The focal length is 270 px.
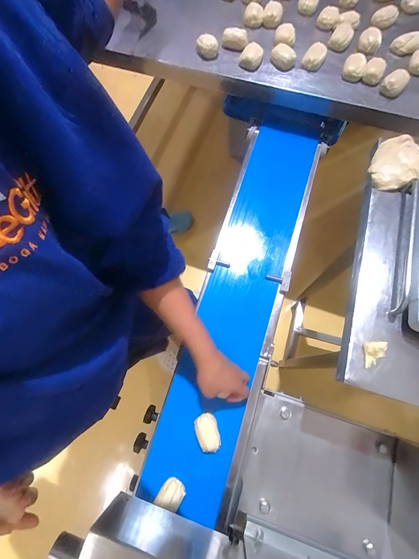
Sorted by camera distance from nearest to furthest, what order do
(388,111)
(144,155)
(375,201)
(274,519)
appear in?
1. (144,155)
2. (375,201)
3. (274,519)
4. (388,111)

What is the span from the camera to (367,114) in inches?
22.81

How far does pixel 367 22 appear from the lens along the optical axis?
0.61 m

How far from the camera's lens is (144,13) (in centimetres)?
73.4

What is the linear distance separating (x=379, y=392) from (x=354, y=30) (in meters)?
0.81

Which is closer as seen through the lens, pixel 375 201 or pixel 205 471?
pixel 375 201

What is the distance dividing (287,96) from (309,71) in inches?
2.52

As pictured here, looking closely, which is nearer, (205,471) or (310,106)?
(205,471)

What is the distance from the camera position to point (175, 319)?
1.291 ft

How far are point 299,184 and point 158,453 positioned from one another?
805mm

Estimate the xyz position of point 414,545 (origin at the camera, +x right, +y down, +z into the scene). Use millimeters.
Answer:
(321, 417, 419)

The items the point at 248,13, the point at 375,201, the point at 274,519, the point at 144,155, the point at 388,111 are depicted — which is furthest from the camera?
the point at 248,13

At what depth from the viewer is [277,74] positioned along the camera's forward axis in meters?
0.64

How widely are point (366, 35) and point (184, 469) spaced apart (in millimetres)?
965

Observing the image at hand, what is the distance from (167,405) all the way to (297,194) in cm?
73.2

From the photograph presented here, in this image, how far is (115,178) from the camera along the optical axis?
0.27 m

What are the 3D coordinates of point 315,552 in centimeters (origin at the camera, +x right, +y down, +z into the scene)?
(18.4, 47.6, 46.6)

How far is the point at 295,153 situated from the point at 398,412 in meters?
1.20

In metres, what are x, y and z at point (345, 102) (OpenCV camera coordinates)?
(0.294, -0.382, 0.578)

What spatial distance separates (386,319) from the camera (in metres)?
0.37

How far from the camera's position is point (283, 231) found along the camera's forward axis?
101.0 centimetres

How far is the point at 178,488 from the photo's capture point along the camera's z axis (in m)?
0.47

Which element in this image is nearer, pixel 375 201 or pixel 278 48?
pixel 375 201
